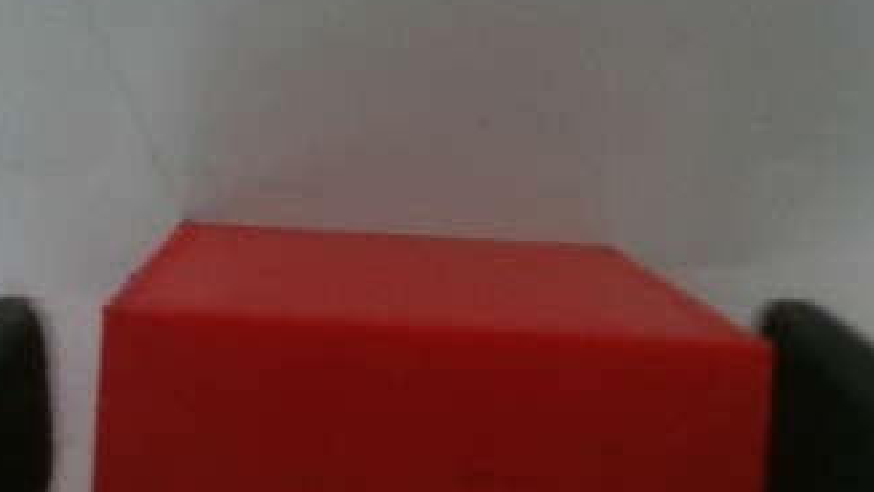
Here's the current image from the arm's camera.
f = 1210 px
Give the vertical distance between the gripper's pointing direction and the red cube @ x=391, y=399 in the hand-mounted camera view.
up: 1.7 centimeters
Let me know the depth of the red cube @ x=391, y=399.
(A) 2.8 centimeters
(B) 9.0 centimeters
(C) 4.2 centimeters
(D) 6.1 centimeters
B
